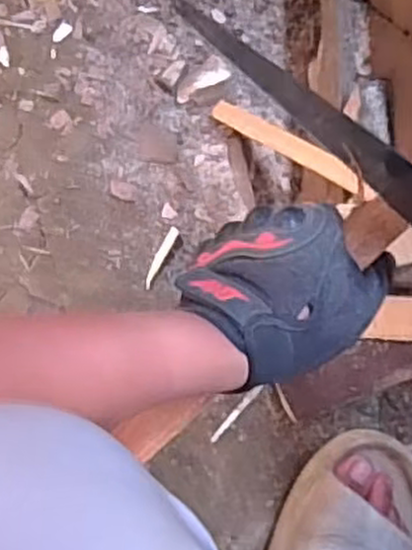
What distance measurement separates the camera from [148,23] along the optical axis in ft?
2.218

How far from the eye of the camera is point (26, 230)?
0.648m

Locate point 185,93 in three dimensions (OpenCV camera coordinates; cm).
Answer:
(-1.9, -16.5, 66.9)

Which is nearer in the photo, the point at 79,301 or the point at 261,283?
the point at 261,283

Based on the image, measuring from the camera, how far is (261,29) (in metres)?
0.700

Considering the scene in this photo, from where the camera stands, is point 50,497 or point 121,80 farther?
point 121,80

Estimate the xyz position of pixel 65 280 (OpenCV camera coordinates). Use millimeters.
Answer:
(-122, 5, 648)

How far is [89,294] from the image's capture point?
652 millimetres

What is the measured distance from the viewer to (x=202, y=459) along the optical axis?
651 mm

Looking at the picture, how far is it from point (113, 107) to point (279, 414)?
30.9cm

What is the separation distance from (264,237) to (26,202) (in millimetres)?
294

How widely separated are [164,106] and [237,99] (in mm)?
68

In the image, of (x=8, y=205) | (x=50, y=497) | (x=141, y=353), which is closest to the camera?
(x=50, y=497)

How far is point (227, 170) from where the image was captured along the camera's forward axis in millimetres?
678

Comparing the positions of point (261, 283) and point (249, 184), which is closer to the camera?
point (261, 283)

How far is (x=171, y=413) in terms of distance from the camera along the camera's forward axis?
46.2 centimetres

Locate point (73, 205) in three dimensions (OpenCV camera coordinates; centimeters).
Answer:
(-11.7, -6.2, 65.5)

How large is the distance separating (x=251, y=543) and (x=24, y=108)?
42.6 cm

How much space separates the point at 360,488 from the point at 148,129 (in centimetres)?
35.2

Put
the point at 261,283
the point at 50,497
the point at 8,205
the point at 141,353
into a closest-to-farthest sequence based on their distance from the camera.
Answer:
the point at 50,497 → the point at 141,353 → the point at 261,283 → the point at 8,205

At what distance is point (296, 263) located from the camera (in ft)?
1.372

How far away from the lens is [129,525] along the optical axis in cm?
19.0

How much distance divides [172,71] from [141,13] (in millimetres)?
63
